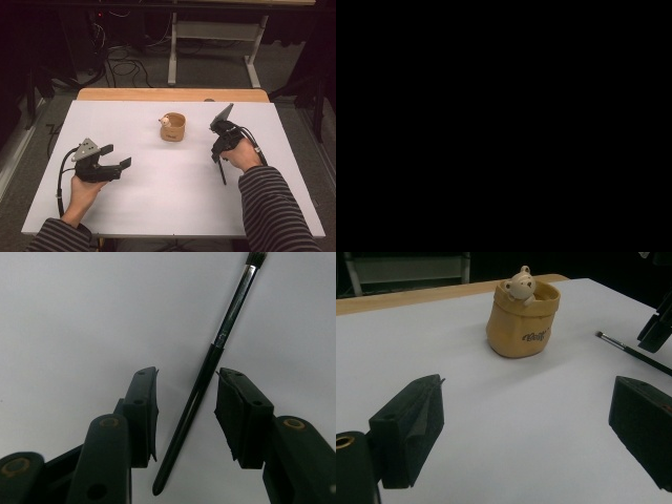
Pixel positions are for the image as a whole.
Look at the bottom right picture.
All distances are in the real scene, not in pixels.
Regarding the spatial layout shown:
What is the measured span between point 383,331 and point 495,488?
248mm

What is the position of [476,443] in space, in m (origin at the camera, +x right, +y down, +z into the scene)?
(-0.024, 0.056, 0.195)

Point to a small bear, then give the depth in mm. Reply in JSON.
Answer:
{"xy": [520, 285], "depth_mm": 227}

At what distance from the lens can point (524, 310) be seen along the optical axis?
251 millimetres

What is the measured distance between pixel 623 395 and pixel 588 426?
150mm

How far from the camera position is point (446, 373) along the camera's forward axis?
0.839ft

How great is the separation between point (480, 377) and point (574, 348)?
0.157 metres

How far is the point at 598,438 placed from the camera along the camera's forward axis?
218 millimetres

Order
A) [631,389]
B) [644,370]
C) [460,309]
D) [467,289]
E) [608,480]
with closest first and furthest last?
1. [631,389]
2. [608,480]
3. [644,370]
4. [460,309]
5. [467,289]

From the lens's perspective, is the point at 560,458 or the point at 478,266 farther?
the point at 478,266

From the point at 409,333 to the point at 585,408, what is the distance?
242 mm

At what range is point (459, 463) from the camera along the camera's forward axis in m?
0.179

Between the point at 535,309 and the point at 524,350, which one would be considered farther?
the point at 524,350

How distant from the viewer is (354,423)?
19.2 cm

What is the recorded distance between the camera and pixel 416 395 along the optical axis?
7.6 centimetres

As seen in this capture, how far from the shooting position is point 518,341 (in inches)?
10.81

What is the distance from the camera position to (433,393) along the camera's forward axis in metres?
0.084

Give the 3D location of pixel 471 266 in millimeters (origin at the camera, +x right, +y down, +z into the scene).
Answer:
(-248, -838, 1692)
